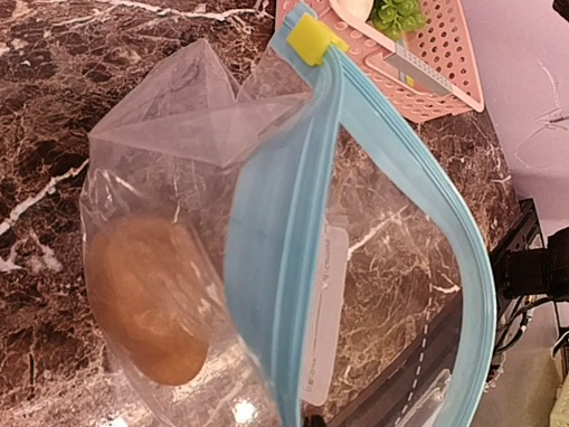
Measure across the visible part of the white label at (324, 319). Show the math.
Physical size ≈ 13.8 cm
Endpoints: (312, 403), (338, 228)
Apparent size = √((338 − 312)² + (403 − 228)²) = 177 px
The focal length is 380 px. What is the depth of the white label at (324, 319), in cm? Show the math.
Depth = focal length × physical size / apparent size = 380 × 13.8 / 177 = 29.6 cm
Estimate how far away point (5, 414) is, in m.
0.149
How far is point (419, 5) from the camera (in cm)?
41.2
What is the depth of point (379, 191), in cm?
34.4
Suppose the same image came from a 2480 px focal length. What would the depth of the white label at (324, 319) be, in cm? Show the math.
Depth = focal length × physical size / apparent size = 2480 × 13.8 / 177 = 193.4 cm
